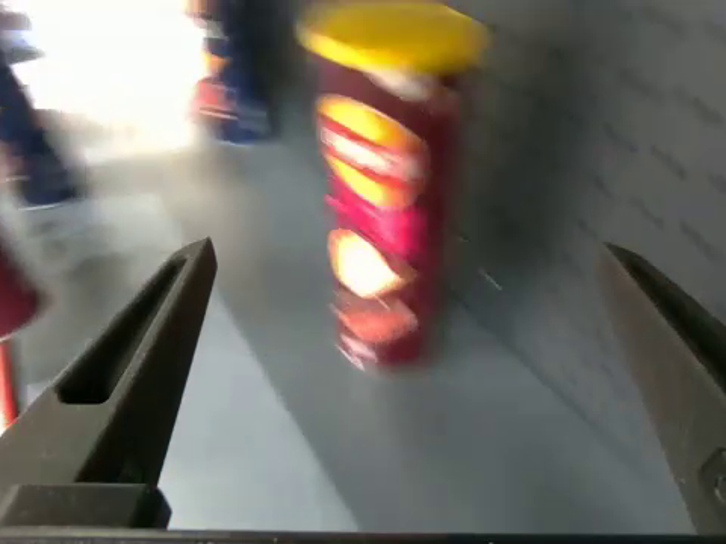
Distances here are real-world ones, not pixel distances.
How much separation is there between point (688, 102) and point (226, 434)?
292 mm

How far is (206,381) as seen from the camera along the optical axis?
0.330 m

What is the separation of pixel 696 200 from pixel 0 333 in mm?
369

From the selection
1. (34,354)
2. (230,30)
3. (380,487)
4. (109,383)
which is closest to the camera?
(109,383)

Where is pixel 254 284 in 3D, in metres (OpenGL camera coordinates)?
(-0.086, -0.010, -0.395)

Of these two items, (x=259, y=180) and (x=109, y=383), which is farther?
(x=259, y=180)

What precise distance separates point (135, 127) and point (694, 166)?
0.571 meters

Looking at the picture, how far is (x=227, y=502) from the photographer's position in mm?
273

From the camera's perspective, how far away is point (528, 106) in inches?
10.20

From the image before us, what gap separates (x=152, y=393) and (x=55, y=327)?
334 millimetres

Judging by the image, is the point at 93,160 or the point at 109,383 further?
the point at 93,160

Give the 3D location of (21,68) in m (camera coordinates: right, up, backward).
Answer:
(-0.272, 0.162, -0.396)

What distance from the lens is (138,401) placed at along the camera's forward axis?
8.1 centimetres

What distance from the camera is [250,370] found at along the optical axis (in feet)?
1.102

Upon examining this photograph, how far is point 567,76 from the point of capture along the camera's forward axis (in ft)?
0.760

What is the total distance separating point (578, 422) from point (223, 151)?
433mm

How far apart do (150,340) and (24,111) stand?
429 mm

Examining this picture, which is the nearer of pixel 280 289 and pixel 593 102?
pixel 593 102

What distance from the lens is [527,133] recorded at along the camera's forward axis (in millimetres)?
267

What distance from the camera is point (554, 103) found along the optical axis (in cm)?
24.4

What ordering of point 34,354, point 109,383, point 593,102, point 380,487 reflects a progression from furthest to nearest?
point 34,354 > point 380,487 > point 593,102 > point 109,383

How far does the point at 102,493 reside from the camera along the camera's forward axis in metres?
0.062

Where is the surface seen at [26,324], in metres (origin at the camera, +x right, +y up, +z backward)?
(-0.206, -0.032, -0.305)
